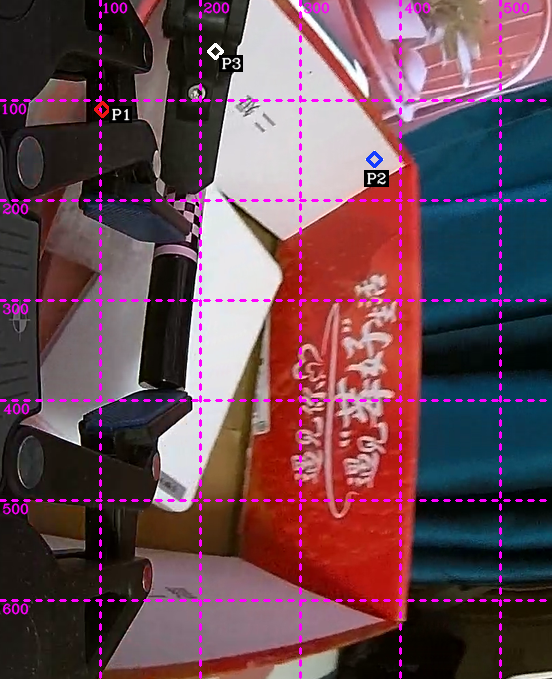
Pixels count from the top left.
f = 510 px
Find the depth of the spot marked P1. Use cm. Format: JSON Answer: {"value_cm": 8.4}
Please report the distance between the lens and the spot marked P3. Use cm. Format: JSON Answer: {"value_cm": 11.1}
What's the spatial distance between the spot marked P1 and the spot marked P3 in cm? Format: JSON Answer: {"value_cm": 4.2}
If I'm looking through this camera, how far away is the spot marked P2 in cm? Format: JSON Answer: {"value_cm": 33.0}
